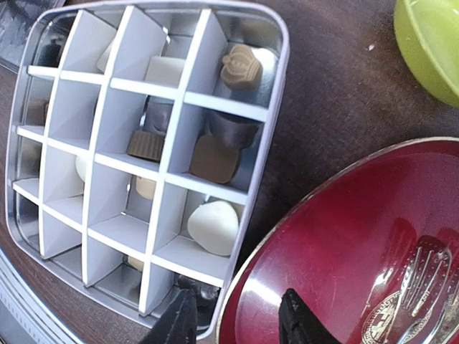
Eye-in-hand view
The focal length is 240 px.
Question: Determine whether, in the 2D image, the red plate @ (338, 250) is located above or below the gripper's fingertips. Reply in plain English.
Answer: In the 2D image, the red plate @ (338, 250) is above the gripper's fingertips.

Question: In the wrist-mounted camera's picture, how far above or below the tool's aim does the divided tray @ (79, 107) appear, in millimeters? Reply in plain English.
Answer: Looking through the wrist camera, the vertical separation between the gripper's forward line and the divided tray @ (79, 107) is 70 millimeters up.

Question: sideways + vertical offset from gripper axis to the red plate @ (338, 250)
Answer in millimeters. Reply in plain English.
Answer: The sideways and vertical offset from the gripper's axis to the red plate @ (338, 250) is 70 millimeters right and 23 millimeters down.

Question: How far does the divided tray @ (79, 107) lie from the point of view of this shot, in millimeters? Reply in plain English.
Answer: From the viewpoint of this photo, the divided tray @ (79, 107) is 144 millimeters away.

